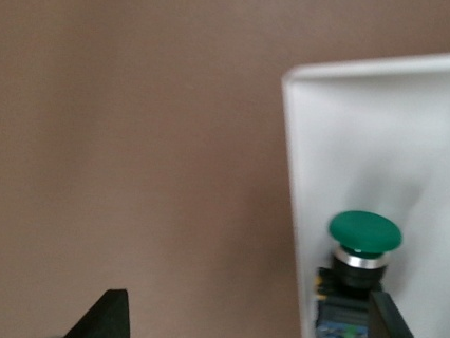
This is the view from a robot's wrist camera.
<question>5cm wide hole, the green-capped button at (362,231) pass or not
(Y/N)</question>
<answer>Y</answer>
